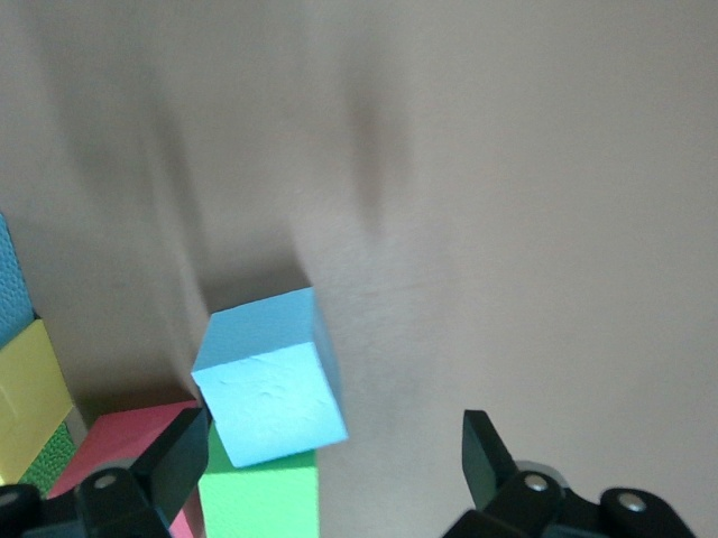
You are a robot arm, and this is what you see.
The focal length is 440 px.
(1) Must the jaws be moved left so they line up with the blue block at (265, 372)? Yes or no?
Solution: Yes
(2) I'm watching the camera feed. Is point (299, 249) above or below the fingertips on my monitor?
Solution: In the photo, point (299, 249) is above the fingertips.
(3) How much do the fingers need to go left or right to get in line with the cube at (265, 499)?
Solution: 0.03 metres to the left, approximately.
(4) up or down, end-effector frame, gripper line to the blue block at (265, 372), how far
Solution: Around 0.02 metres up, I think.
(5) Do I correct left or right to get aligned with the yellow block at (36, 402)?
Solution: left
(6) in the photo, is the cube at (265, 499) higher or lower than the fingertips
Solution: The cube at (265, 499) is lower in the photo.
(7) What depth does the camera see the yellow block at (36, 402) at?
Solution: Around 0.22 metres.
